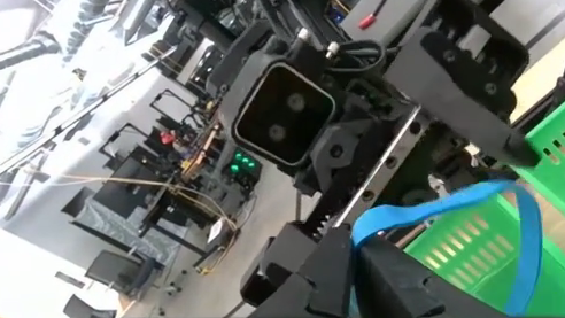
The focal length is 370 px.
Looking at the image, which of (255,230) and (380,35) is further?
(255,230)

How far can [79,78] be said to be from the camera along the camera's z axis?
509.2 centimetres

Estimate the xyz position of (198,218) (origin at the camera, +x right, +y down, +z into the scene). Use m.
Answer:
(-1.011, 0.727, 4.596)

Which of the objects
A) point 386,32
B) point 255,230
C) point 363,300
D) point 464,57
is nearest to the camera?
point 363,300

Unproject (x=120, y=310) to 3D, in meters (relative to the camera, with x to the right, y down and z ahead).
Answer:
(-2.231, 2.097, 5.249)

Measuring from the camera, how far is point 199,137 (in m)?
5.228

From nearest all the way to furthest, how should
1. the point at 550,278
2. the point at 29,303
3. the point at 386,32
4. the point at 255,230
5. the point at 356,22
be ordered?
1. the point at 550,278
2. the point at 386,32
3. the point at 356,22
4. the point at 255,230
5. the point at 29,303

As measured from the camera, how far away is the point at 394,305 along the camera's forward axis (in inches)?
2.62

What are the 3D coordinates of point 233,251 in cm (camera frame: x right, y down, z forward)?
(-52.0, 101.0, 405.9)

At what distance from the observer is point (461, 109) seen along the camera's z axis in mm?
127

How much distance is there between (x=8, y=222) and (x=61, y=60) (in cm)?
208.9

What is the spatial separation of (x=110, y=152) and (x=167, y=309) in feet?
7.091

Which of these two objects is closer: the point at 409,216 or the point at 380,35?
the point at 409,216

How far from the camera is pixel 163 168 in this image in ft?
14.915

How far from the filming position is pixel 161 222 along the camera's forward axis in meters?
4.649

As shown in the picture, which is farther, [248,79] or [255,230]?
[255,230]

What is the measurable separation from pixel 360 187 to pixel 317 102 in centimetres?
4.9

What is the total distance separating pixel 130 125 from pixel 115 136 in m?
0.231

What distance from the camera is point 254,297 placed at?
189 millimetres

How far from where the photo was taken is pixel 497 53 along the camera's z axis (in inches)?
6.82

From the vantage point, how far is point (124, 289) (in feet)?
16.626

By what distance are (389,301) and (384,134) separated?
0.124 meters

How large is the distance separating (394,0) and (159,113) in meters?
4.823
